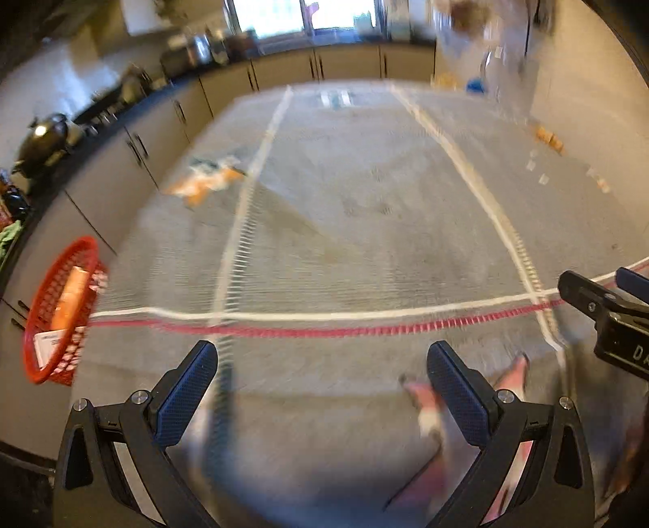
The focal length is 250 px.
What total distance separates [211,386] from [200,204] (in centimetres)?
16.4

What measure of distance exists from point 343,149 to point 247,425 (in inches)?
9.87

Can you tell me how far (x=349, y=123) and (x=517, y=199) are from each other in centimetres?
22.0

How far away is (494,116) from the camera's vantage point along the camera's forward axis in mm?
307

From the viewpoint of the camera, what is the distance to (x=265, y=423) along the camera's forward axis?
0.101m

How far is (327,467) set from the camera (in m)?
0.086

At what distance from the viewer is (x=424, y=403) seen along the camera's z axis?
9.9cm

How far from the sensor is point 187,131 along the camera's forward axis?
1.081 m

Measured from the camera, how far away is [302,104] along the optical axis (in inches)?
13.72

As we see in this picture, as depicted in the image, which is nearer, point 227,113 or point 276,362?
point 276,362

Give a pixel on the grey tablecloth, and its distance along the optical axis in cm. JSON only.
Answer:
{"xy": [365, 227], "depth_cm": 16.8}

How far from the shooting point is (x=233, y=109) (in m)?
0.399

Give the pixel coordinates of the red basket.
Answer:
(61, 308)

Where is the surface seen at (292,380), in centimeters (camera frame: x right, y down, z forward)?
(-1.5, 5.4, 11.3)

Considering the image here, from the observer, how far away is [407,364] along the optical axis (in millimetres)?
112

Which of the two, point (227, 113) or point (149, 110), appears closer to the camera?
point (227, 113)

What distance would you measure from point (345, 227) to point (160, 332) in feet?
0.470

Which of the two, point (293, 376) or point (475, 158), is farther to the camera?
point (475, 158)

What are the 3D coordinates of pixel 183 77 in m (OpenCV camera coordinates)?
(-0.858, -1.186, 1.011)
